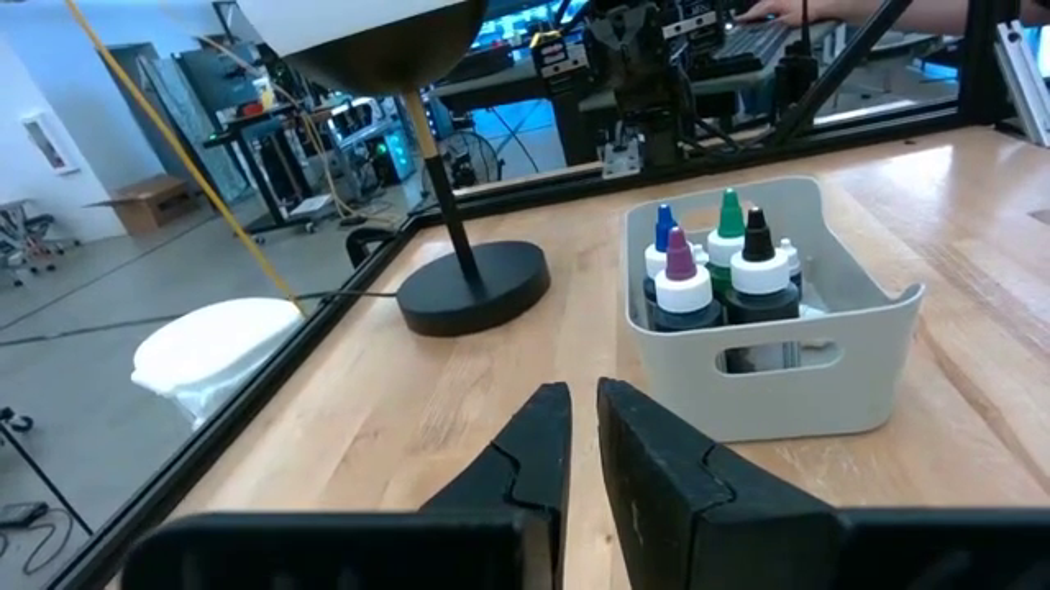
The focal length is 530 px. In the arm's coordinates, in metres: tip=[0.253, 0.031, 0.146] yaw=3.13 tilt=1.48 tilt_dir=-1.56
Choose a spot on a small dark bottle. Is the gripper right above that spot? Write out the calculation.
Small dark bottle: at (763, 295)
Where the gripper would land: below the picture
Offset right in the picture ≈ 0.093 m
Offset up in the picture ≈ 0.153 m
Picture right, in the arm's axes = (cos(yaw), sin(yaw)) = (cos(3.13), sin(3.13)) = (-1.000, 0.012)
Picture up, in the arm's axes = (-sin(yaw), cos(yaw)) = (-0.012, -1.000)
Move = offset right × picture right + offset up × picture up = 0.093 × (-1.000, 0.012) + 0.153 × (-0.012, -1.000) = (-0.095, -0.152) m
Goal = tip + move = (0.253, 0.031) + (-0.095, -0.152) = (0.158, -0.121) m
Distance to move = √((-0.095)² + (-0.152)²) = 0.179 m
Lined up (within 0.02 m)? 0.179 ≥ 0.02, so no
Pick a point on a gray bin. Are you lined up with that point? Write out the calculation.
Gray bin: at (822, 399)
Where the gripper would land: below the picture
Offset right in the picture ≈ 0.111 m
Offset up in the picture ≈ 0.128 m
Picture right, in the arm's axes = (cos(yaw), sin(yaw)) = (cos(3.13), sin(3.13)) = (-1.000, 0.012)
Picture up, in the arm's axes = (-sin(yaw), cos(yaw)) = (-0.012, -1.000)
Move = offset right × picture right + offset up × picture up = 0.111 × (-1.000, 0.012) + 0.128 × (-0.012, -1.000) = (-0.113, -0.127) m
Goal = tip + move = (0.253, 0.031) + (-0.113, -0.127) = (0.140, -0.096) m
Distance to move = √((-0.113)² + (-0.127)²) = 0.170 m
Lined up (within 0.02 m)? 0.170 ≥ 0.02, so no
